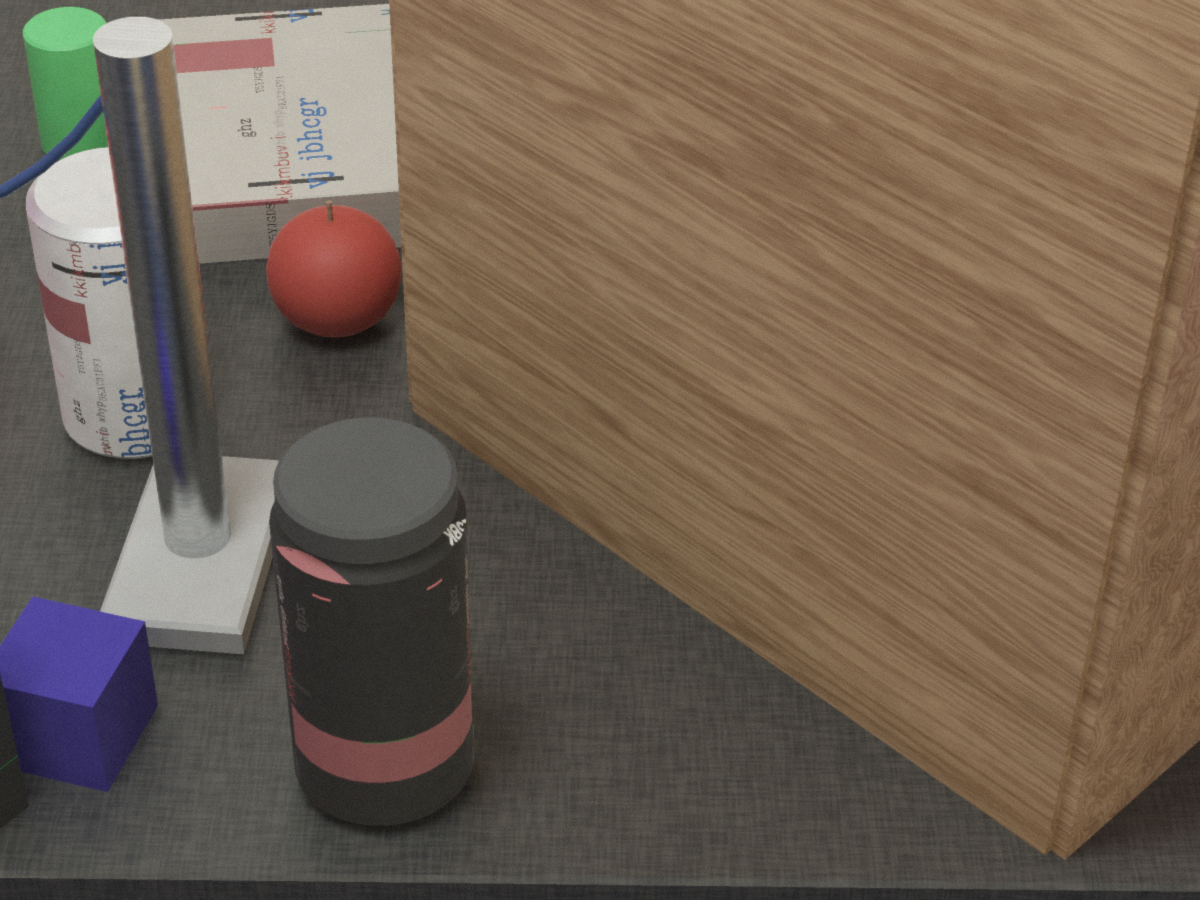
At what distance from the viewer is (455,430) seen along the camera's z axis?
105.7 cm

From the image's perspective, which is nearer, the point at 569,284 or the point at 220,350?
the point at 569,284

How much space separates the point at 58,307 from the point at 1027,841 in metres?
0.443

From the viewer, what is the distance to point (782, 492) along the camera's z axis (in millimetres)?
904

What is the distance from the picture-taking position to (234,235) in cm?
114.9

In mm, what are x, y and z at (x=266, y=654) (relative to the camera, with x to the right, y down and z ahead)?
(-132, 81, 962)

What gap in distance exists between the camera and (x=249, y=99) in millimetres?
1204

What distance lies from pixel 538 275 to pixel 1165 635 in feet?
0.916

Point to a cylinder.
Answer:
[64,75]

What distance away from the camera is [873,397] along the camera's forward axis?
841 millimetres

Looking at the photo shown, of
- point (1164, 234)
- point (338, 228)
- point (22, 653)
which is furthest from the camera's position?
point (338, 228)

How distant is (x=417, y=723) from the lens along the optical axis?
2.818 feet

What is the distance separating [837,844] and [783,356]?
0.181 metres

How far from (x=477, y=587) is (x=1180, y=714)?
28.3 cm

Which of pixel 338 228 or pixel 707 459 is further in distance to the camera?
pixel 338 228

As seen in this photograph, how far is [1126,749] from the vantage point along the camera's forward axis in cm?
87.8

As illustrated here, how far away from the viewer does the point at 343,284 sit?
1079 mm

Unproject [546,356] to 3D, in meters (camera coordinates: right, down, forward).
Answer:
(-0.021, -0.038, 0.978)

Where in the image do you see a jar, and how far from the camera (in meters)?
(374,619), 0.820 meters
